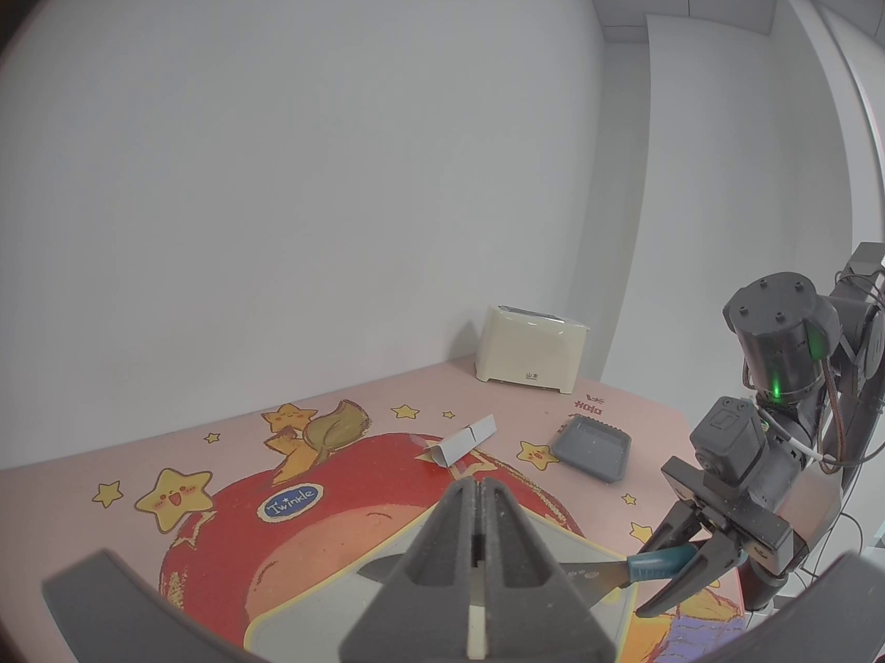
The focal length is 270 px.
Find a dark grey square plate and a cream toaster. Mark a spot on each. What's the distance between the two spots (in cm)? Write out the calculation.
Dark grey square plate: pixel (590, 446), depth ≈ 38.1 cm
Cream toaster: pixel (531, 348), depth ≈ 56.6 cm
Difference across the image ≈ 15.8 cm
Depth difference = 56.6 − 38.1 = 18.5 cm
Straight-line distance = √(difference across the image² + depth difference²) = √(15.8² + 18.5²) = 24.3 cm
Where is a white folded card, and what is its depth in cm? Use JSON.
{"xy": [464, 440], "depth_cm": 32.7}
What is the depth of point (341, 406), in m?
0.375
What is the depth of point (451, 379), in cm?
56.0
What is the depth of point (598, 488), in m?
0.296
